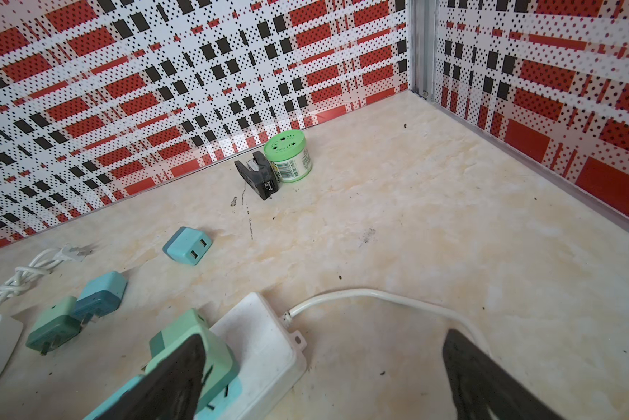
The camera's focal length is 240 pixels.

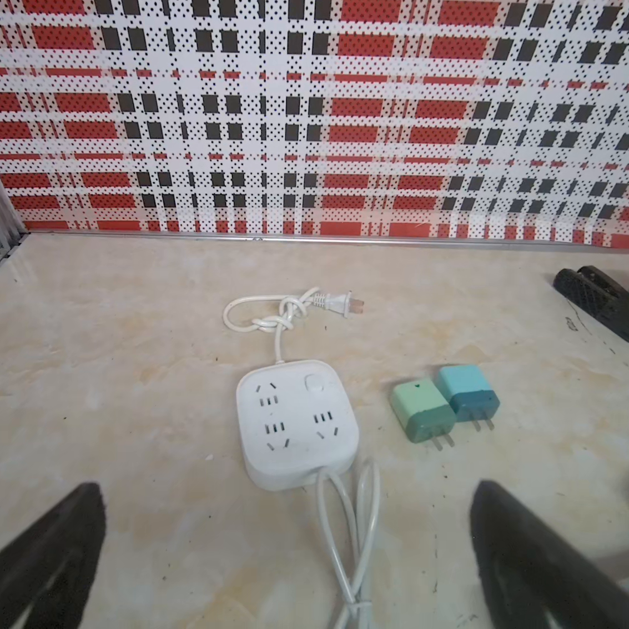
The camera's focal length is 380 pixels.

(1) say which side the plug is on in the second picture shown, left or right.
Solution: right
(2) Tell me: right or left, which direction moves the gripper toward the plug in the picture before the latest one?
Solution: left
